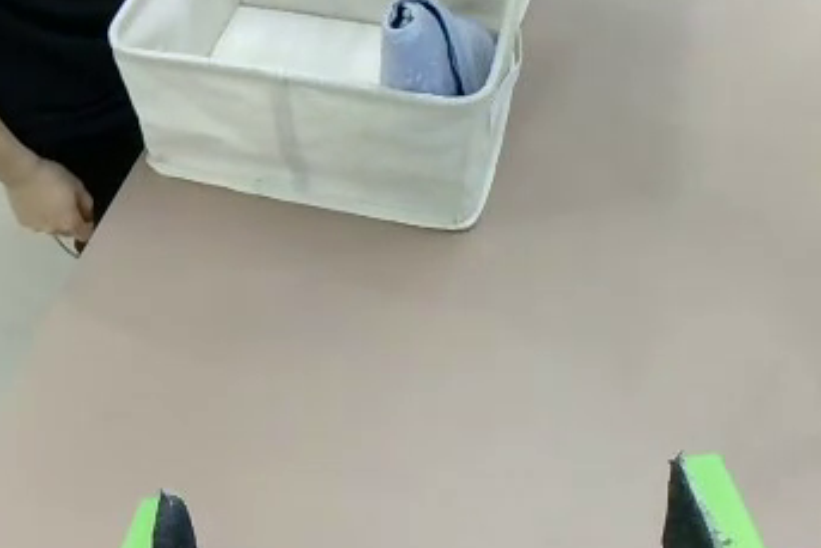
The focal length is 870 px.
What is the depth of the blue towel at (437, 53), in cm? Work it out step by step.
Physical size ≈ 5.8 cm
Endpoints: (432, 94), (443, 9)
Apparent size = √((443 − 432)² + (94 − 9)²) = 86 px
Distance from the camera = focal length × physical size / apparent size = 870 × 5.8 / 86 = 58.7 cm
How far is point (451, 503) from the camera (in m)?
0.548
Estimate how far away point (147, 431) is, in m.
0.587
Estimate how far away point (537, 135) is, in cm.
70.9
